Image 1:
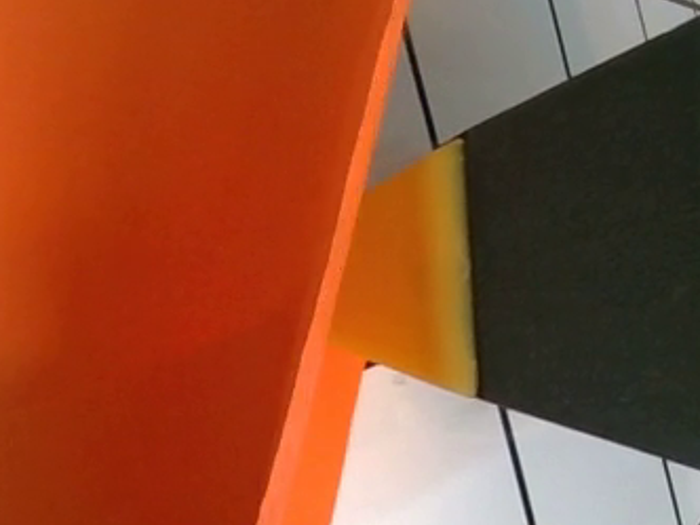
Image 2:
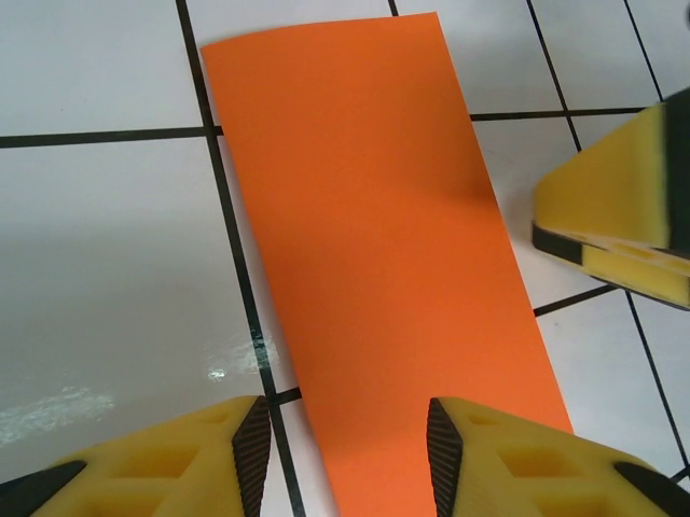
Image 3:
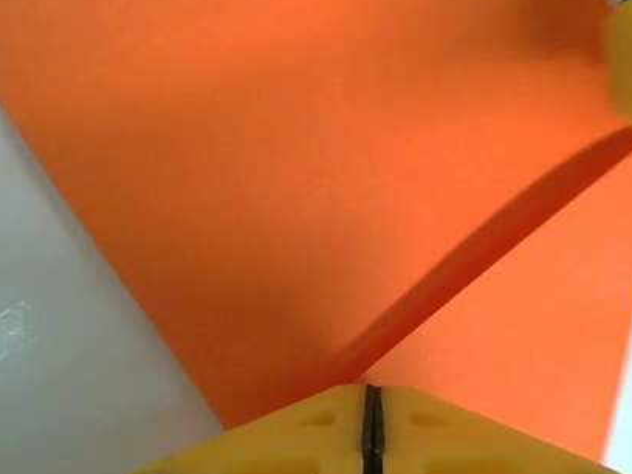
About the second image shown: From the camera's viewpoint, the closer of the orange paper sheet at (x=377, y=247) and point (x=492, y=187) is the orange paper sheet at (x=377, y=247).
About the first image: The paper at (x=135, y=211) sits 10.6 centimeters from the camera.
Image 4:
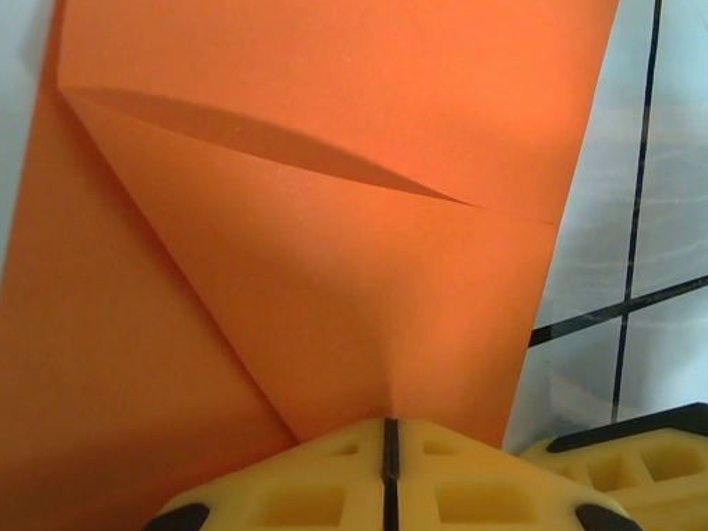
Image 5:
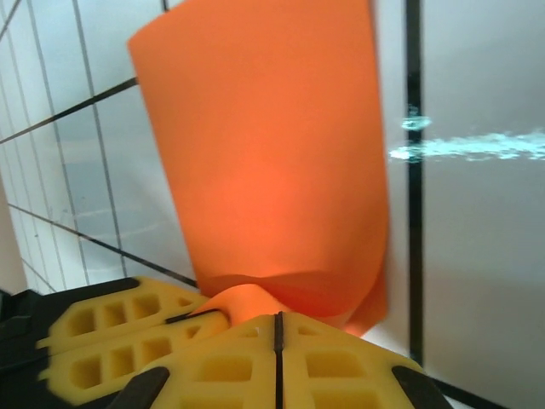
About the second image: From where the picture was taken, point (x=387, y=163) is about 18.0 centimeters away.
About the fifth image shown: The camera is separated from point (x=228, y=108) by 11.9 centimeters.
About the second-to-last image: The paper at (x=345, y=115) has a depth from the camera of 8.0 centimeters.
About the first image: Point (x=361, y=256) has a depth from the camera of 12.6 centimeters.
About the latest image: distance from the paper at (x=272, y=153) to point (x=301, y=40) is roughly 3.4 centimeters
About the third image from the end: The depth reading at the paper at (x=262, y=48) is 10.3 centimeters.
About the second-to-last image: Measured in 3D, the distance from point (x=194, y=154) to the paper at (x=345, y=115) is 2.4 centimeters.
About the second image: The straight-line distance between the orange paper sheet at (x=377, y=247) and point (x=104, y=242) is 9.7 centimeters.
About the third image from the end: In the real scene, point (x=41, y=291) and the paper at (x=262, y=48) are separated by 5.2 centimeters, point to point.
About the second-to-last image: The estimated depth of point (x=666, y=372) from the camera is 17.7 centimeters.
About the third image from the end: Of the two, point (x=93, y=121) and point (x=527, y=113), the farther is point (x=527, y=113).
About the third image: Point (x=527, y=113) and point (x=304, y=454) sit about 8.2 centimeters from each other.
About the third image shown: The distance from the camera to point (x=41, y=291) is 9.8 centimeters.
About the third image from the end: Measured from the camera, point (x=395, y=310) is 11.3 centimeters away.
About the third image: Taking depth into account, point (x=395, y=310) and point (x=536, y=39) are 6.4 centimeters apart.
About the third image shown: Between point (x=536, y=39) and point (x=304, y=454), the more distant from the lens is point (x=536, y=39).
